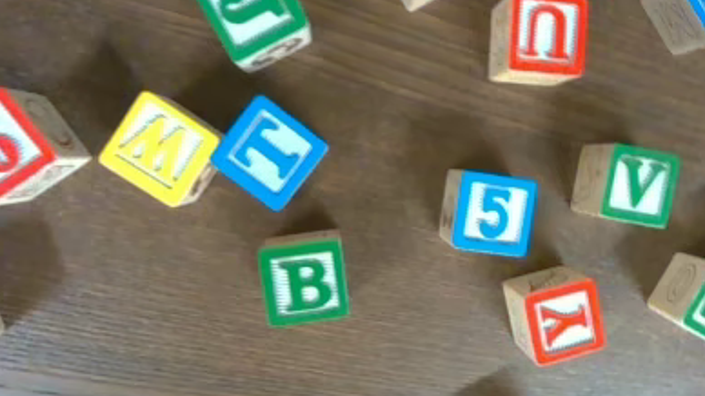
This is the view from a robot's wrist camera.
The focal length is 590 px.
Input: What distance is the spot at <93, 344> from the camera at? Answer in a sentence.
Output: Along the camera's viewing axis, the spot at <93, 344> is 25.4 cm out.
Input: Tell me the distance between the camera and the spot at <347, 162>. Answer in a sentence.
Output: From the viewpoint of this photo, the spot at <347, 162> is 25.0 cm away.
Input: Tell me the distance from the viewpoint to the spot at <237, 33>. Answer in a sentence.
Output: The scene depth at the spot at <237, 33> is 21.7 cm.
